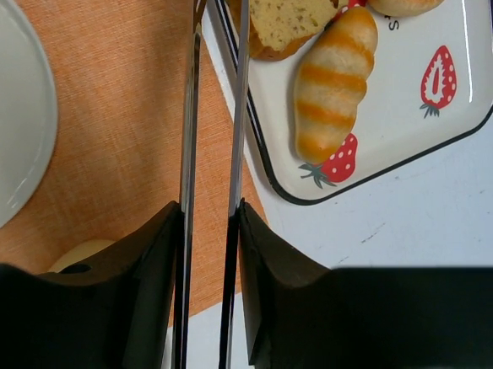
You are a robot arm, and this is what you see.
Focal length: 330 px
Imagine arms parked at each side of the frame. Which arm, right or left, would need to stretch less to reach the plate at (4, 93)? Left
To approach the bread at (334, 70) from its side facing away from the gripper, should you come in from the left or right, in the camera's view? Right
